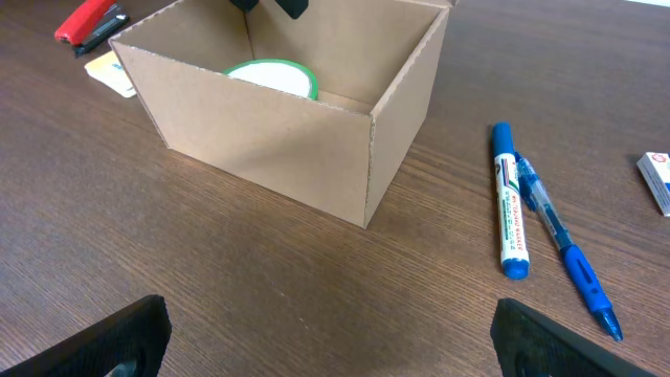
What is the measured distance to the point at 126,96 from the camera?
0.35 meters

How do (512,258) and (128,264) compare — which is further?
(128,264)

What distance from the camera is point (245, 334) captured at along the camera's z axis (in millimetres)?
203

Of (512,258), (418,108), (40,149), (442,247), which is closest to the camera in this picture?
(512,258)

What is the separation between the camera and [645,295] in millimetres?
208

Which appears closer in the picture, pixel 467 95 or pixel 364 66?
pixel 364 66

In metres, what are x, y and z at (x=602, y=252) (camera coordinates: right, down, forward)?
(0.182, 0.044, 0.227)

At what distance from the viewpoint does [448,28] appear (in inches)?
16.68

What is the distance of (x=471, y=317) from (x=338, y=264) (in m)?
0.09

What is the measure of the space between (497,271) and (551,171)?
0.11m

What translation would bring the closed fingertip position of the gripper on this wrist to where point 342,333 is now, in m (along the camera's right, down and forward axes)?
(0.007, 0.052, 0.106)

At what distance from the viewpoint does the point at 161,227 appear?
0.25 metres

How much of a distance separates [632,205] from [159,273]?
0.34 metres

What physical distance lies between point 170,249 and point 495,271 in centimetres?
22.3

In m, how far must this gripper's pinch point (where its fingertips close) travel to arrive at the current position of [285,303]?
0.13

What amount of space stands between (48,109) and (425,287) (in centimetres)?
40.3

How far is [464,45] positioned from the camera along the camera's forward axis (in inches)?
15.62

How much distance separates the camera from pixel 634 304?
0.672 ft

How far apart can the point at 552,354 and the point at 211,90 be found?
220 millimetres

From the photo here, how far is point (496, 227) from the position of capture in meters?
0.24

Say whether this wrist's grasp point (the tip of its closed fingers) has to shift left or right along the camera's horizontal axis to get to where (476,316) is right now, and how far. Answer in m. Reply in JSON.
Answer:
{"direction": "right", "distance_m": 0.088}

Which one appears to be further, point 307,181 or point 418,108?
point 418,108

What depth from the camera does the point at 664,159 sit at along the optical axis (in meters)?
0.26

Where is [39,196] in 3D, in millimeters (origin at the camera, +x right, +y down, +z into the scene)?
(-240, 7, 275)

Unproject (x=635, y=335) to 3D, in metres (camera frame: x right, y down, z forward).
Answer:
(0.175, 0.085, 0.194)

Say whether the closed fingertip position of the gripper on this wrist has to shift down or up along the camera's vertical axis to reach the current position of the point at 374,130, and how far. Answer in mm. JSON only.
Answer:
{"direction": "up", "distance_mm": 65}

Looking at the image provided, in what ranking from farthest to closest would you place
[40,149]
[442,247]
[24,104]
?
[24,104]
[40,149]
[442,247]
